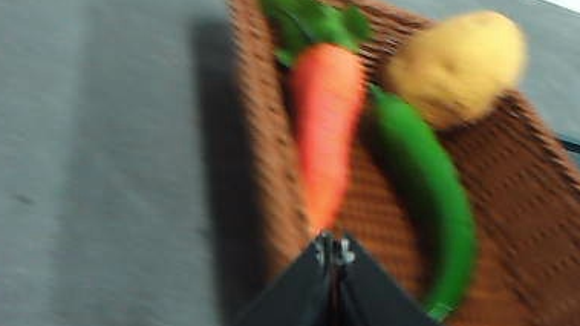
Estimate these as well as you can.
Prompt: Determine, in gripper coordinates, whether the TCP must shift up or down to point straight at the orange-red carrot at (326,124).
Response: Down

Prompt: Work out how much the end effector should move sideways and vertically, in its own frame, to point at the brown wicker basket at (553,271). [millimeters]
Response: 110 mm to the right, then 123 mm down

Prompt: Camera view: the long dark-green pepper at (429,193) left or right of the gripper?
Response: Right

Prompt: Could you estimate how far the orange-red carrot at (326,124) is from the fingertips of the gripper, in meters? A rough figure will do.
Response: ~0.22 m

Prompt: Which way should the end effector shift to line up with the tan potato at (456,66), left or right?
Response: Right

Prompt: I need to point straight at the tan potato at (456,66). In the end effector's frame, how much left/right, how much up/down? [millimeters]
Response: 71 mm to the right, then 42 mm down

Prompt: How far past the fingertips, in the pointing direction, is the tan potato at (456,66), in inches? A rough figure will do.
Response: ~11 in

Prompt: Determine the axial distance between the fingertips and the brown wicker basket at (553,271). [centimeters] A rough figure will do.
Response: ~19 cm

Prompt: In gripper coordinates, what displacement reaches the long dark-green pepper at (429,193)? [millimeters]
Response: 48 mm to the right, then 87 mm down, then 199 mm forward

